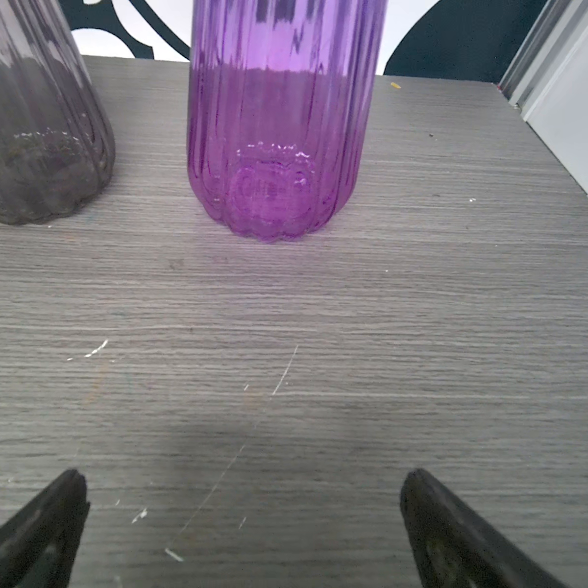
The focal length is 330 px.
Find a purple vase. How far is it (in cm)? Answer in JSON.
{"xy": [282, 62], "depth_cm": 13.6}
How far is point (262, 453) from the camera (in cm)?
13.9
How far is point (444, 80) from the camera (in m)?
0.357
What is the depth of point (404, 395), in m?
0.157
